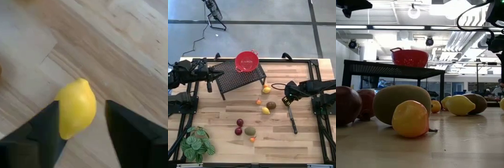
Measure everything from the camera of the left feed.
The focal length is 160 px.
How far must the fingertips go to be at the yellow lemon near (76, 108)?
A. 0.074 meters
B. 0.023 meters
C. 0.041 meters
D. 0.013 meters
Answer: C
